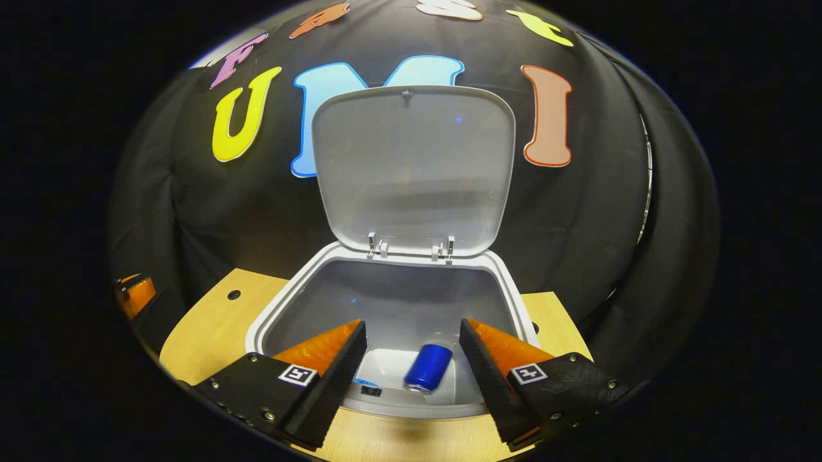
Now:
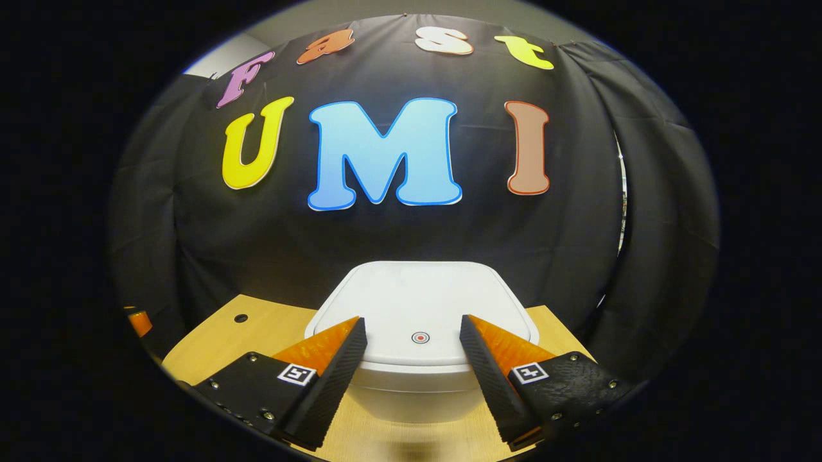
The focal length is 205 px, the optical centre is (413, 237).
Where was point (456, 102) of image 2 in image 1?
[463, 60]
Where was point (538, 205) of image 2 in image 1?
[557, 179]
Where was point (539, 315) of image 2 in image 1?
[545, 303]
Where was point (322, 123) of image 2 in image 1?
[307, 86]
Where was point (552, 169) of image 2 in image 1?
[574, 142]
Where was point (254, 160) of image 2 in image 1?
[240, 131]
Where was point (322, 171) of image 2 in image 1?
[305, 136]
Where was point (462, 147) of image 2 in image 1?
hidden
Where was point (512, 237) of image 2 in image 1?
[524, 214]
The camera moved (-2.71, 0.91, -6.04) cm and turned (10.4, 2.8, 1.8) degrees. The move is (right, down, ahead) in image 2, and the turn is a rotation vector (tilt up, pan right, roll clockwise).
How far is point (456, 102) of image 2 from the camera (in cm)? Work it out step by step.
Same point in image 1: (463, 60)
Lens distortion: too large to triangulate
Estimated depth: about 37.8 cm
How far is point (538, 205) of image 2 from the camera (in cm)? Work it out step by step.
Same point in image 1: (557, 179)
Lens distortion: too large to triangulate
Estimated depth: about 46.5 cm
